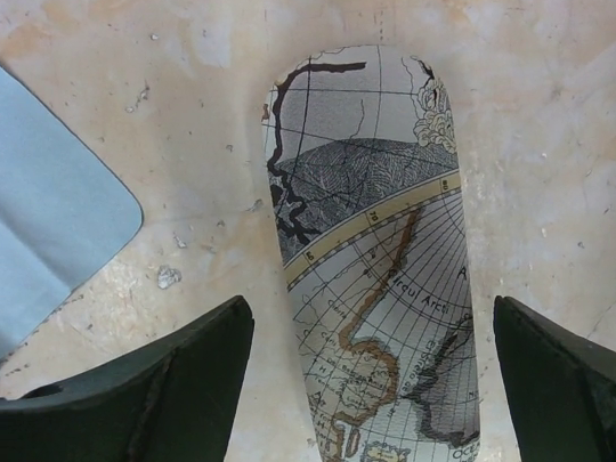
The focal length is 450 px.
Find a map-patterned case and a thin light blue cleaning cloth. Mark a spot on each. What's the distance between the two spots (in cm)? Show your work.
Map-patterned case: at (362, 155), depth ≈ 12.9 cm
Thin light blue cleaning cloth: at (69, 215), depth ≈ 15.9 cm
Gap in the image plane ≈ 10.8 cm
Depth gap = 15.9 - 12.9 = 3.0 cm
Straight-line distance = √(gap in the image plane² + depth gap²) = √(10.8² + 3.0²) = 11.2 cm
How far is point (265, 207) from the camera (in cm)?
16.6
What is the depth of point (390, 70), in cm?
13.0
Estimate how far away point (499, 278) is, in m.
0.181
